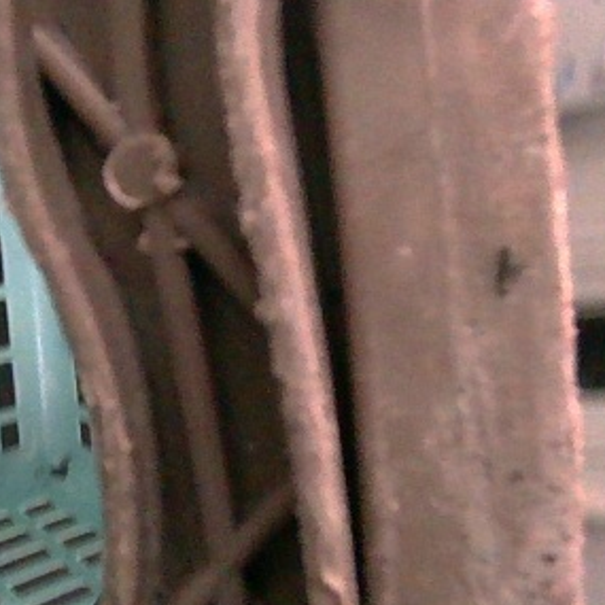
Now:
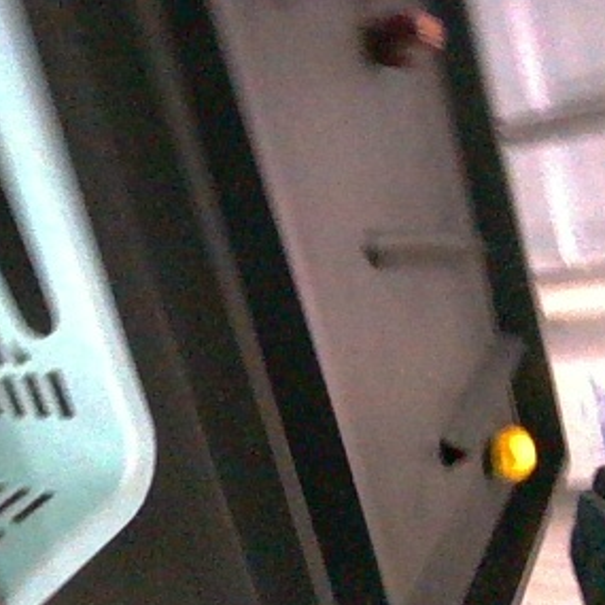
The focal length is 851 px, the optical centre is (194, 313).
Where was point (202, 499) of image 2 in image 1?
hidden
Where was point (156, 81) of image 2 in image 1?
out of view
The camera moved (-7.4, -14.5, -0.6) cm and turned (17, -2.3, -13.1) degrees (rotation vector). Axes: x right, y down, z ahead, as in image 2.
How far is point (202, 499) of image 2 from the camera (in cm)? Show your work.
Match in image 1: hidden, so can't triangulate
Depth by eye ≈ 72.9 cm
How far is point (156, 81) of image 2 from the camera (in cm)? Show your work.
Match in image 1: out of view, so can't triangulate
Depth by eye ≈ 64.9 cm
